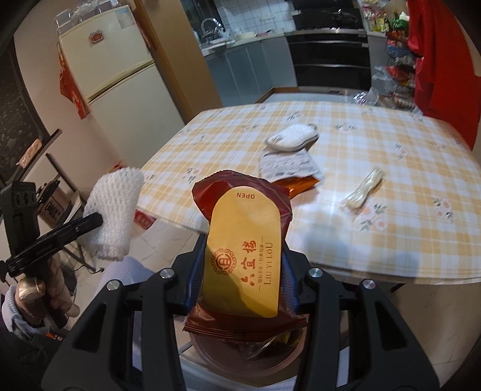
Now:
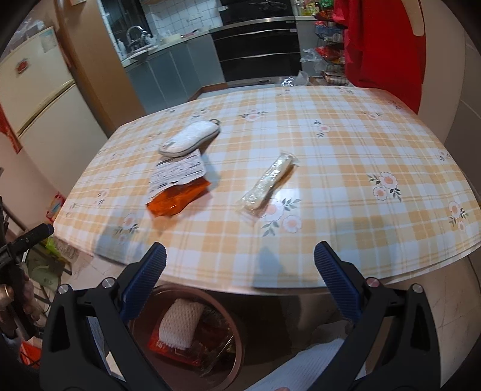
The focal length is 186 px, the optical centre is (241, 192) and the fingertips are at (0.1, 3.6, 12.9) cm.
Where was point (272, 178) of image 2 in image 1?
[369, 186]
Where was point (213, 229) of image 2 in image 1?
[321, 219]
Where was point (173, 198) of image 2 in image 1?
[287, 187]
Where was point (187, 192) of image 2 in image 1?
[299, 184]
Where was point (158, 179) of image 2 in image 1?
[269, 168]
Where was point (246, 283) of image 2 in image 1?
[346, 265]
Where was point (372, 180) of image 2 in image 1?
[435, 202]
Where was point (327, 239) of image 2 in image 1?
[403, 241]
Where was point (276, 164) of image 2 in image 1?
[371, 176]
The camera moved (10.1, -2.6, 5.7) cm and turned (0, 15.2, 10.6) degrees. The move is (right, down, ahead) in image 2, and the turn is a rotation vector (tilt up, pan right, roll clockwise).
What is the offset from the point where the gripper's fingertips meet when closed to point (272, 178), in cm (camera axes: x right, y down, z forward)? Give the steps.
Match in image 1: (369, 186)
Lens distortion: too large to triangulate
Depth by eye ≈ 27.7 cm
Right of the camera ≈ 4.8 cm
Down from the camera ≈ -2.1 cm
Offset = (right, down, depth) - fingertips = (4.8, -2.1, 27.7) - (0.1, 3.6, 12.9) = (4.7, -5.7, 14.8) cm
Between the fingers? no
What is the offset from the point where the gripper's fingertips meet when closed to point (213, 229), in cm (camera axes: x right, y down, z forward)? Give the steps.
Match in image 1: (321, 219)
Lens distortion: too large to triangulate
Depth by eye ≈ 26.3 cm
Right of the camera = (x - centre x) * depth / focal length = (213 - 241) * 26.3 / 186 = -4.0 cm
Down from the camera = (y - centre y) * depth / focal length = (229 - 192) * 26.3 / 186 = 5.2 cm
Offset = (right, down, depth) - fingertips = (-4.0, 5.2, 26.3) - (0.1, 3.6, 12.9) = (-4.1, 1.6, 13.4) cm
Between the fingers? no
